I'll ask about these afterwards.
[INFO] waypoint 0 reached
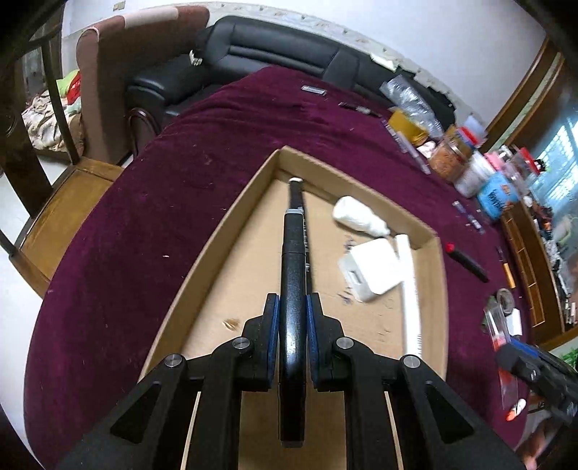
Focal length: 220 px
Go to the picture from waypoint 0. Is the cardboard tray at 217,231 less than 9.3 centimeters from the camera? no
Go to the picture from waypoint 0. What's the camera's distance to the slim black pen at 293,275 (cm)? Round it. 12 centimeters
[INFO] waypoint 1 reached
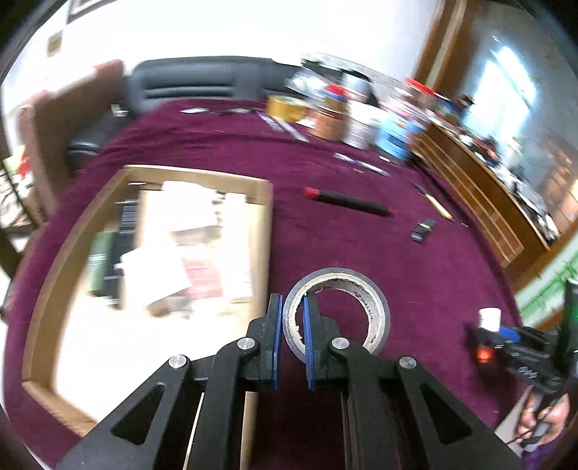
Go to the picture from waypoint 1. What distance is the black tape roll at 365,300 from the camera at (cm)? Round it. 12 centimeters
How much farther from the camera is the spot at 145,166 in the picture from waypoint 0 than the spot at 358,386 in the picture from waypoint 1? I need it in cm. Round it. 12 centimeters
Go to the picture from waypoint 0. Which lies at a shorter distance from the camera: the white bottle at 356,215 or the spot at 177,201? the spot at 177,201
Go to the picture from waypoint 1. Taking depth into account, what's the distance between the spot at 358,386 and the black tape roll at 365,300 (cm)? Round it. 7 centimeters
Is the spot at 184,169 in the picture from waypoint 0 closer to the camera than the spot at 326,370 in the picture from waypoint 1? no
